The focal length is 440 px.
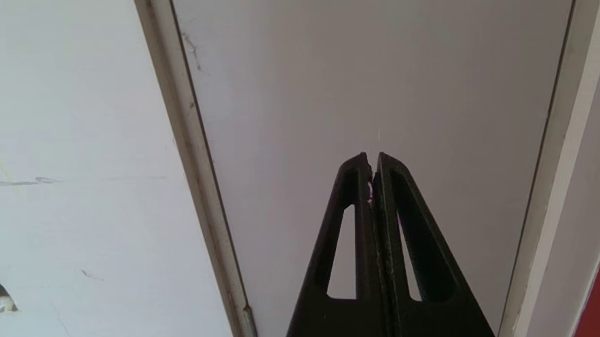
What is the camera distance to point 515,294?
2.620ft

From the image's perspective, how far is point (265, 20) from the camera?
22.99 inches

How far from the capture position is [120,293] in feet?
2.757

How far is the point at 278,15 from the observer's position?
22.80 inches

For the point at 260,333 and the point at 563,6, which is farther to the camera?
the point at 260,333

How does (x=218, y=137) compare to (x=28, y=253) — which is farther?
(x=28, y=253)

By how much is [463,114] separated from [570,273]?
0.353 m

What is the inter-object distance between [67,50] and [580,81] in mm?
678

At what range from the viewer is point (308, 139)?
2.200ft

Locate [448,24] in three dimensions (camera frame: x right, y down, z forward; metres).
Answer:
(0.192, -0.186, 0.563)

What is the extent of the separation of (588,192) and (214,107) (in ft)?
1.861

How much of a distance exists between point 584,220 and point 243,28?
58.1 centimetres

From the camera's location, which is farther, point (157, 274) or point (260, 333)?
point (260, 333)

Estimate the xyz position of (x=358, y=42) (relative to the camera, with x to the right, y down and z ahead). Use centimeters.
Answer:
(7.8, -16.6, 58.7)

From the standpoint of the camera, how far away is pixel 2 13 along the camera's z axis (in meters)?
0.579

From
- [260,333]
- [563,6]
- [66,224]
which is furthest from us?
[260,333]

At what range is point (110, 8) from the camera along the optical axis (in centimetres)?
56.3

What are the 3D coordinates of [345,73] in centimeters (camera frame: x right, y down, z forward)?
(6.3, -13.0, 61.1)

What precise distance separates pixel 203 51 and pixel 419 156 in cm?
34.6

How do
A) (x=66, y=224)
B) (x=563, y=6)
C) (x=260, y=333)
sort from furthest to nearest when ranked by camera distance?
(x=260, y=333), (x=66, y=224), (x=563, y=6)

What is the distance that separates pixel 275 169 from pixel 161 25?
258 mm

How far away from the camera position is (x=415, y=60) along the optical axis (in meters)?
0.593

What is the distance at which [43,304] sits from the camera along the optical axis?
876 millimetres
